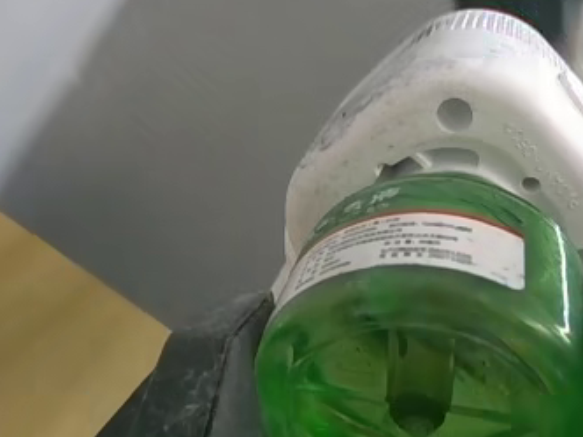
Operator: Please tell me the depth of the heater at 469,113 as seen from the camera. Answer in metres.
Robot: 0.112 metres.
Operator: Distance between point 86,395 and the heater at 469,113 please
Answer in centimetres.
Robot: 40.3 centimetres.
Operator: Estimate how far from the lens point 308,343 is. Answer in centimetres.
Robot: 8.6 centimetres.
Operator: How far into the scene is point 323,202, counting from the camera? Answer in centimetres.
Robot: 12.5 centimetres.
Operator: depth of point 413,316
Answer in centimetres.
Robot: 8.0 centimetres.
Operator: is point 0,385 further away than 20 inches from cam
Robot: No.
